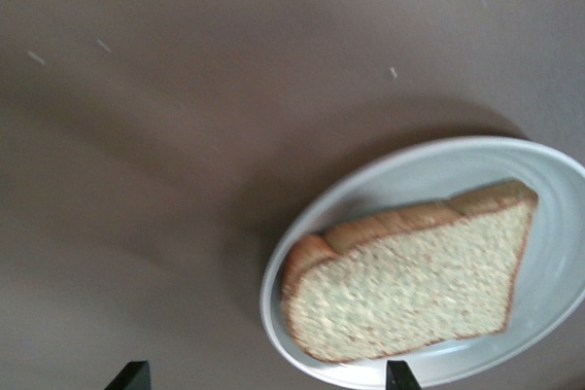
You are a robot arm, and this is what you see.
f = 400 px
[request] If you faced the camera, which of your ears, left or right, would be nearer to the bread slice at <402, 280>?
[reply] left
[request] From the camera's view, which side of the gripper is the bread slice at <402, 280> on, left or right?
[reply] right
